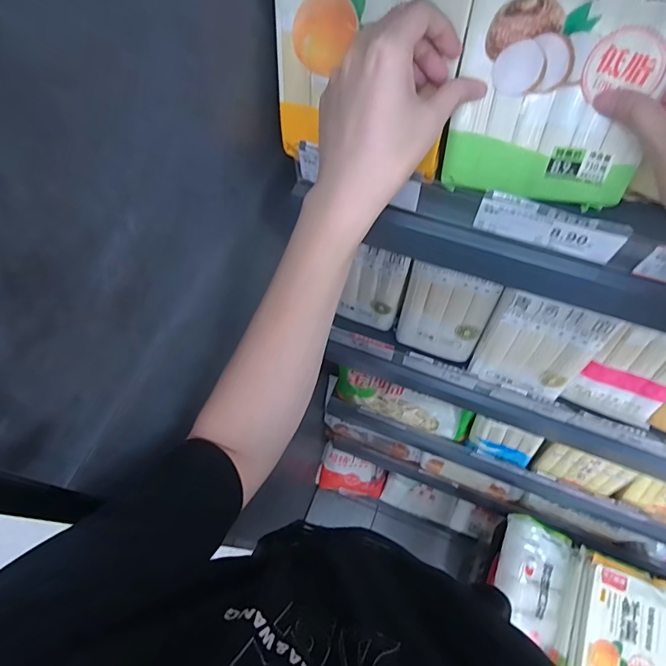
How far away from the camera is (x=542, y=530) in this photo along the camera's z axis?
2.963ft

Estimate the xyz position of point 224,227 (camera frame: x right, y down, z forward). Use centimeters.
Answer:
(-8.9, -8.7, 36.8)

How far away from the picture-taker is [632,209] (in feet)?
1.204

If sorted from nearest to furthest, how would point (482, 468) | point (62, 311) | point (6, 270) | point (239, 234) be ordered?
point (6, 270) → point (62, 311) → point (239, 234) → point (482, 468)

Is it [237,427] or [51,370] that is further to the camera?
[237,427]

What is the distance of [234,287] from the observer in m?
0.416

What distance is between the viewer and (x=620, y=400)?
0.562 meters

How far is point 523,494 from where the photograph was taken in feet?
3.410

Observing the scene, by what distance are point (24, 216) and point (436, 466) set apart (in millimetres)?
1041

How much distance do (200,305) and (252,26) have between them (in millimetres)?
207

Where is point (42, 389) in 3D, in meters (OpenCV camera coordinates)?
(-0.159, 0.031, 0.245)

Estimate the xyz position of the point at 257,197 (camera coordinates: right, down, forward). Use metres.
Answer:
(-0.067, -0.121, 0.400)

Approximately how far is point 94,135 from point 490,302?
43.7 cm

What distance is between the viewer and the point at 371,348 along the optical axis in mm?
629

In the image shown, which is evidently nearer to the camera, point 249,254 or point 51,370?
point 51,370

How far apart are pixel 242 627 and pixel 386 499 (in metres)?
1.167

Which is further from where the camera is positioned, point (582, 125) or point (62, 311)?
point (582, 125)

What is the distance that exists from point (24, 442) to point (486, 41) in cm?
38.0

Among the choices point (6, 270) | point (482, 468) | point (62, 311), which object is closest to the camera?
point (6, 270)

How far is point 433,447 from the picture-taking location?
41.69 inches

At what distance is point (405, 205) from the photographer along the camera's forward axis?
0.357 metres

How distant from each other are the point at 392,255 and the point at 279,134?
0.195m

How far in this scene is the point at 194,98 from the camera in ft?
0.924
